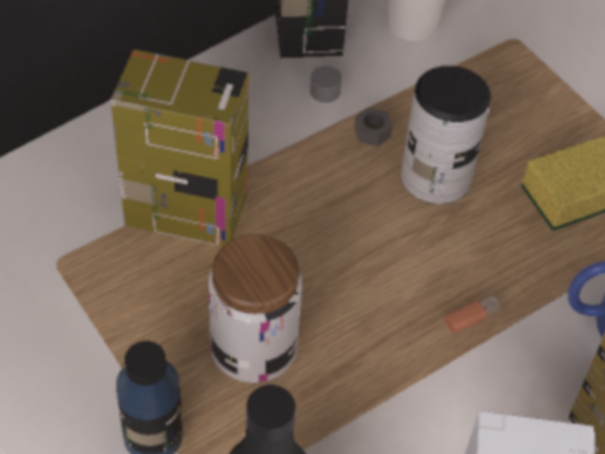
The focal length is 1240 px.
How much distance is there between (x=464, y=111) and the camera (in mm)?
1049

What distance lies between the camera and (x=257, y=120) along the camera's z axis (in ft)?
3.926

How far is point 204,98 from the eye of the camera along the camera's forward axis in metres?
0.984

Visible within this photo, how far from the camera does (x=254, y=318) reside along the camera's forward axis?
0.945 meters

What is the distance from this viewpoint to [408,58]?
4.116ft

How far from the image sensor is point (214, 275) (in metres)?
0.945

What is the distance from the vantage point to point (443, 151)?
42.48 inches

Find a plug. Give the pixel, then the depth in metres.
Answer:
[471, 313], 1.060 metres

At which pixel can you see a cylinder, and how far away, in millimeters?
(325, 83), 1199 millimeters
